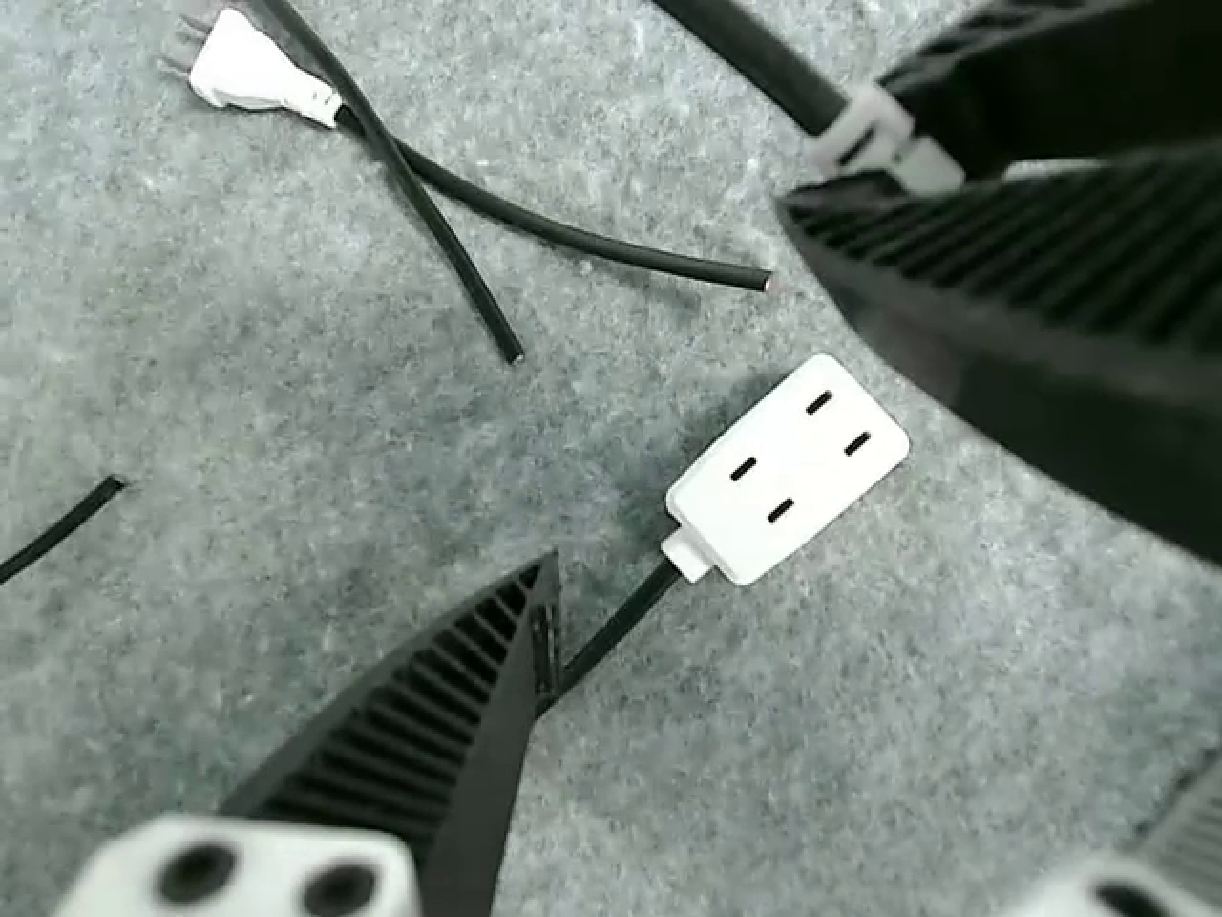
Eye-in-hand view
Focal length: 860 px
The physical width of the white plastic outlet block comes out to 1.1 inches.
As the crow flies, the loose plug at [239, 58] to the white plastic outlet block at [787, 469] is 7.0 inches.
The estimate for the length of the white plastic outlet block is 2.2 inches.
